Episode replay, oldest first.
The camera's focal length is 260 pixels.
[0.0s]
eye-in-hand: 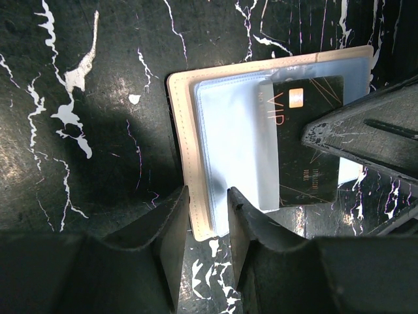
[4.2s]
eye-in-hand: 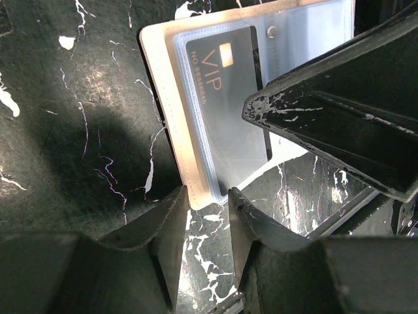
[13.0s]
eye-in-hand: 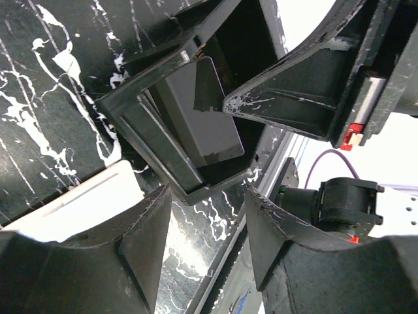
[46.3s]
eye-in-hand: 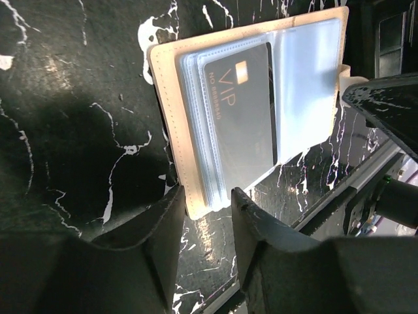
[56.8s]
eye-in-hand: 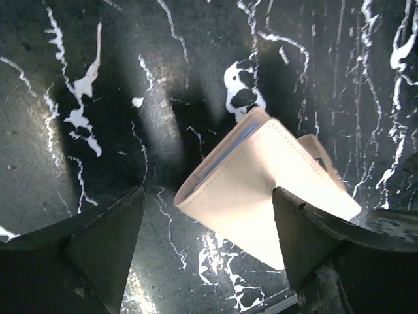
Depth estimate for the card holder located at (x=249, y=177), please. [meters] 0.145 metres
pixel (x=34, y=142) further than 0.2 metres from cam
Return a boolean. false
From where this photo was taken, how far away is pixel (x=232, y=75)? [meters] 0.147 metres
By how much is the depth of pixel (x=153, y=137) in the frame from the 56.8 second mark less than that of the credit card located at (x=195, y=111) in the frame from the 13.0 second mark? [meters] 0.056 metres
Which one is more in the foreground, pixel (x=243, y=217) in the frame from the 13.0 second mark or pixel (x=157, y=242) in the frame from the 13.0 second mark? pixel (x=157, y=242) in the frame from the 13.0 second mark
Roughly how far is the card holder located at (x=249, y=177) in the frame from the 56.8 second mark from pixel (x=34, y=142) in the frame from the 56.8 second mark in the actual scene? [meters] 0.112 metres
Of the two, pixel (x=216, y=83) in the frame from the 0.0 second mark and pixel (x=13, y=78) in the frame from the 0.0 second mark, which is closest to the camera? pixel (x=13, y=78) in the frame from the 0.0 second mark
